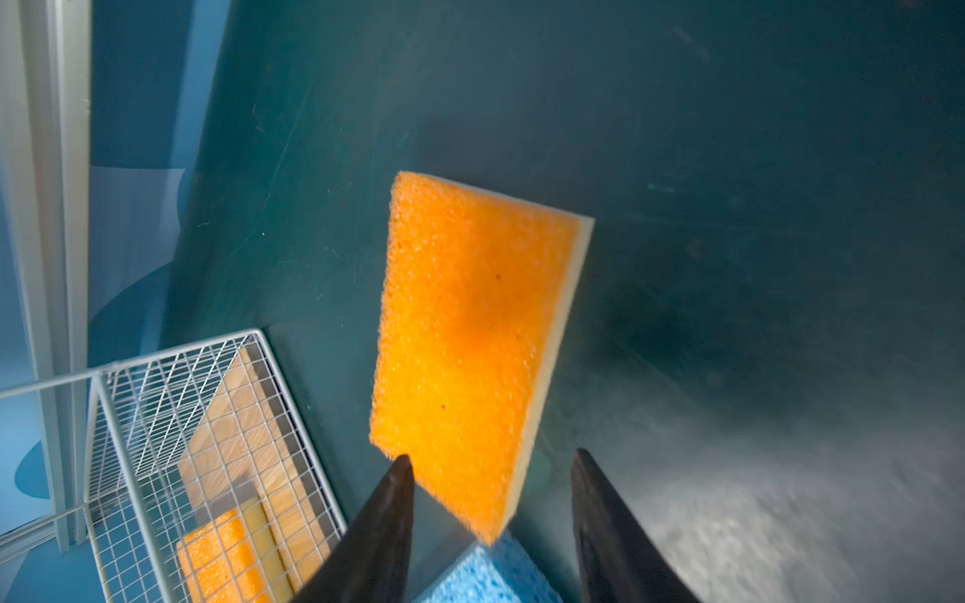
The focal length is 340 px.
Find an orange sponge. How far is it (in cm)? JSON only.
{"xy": [487, 254], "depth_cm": 10.5}
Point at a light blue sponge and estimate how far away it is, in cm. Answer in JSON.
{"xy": [494, 574], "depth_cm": 12.8}
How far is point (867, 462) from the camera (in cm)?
8.2
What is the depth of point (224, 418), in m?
0.273
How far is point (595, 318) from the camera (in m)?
0.114
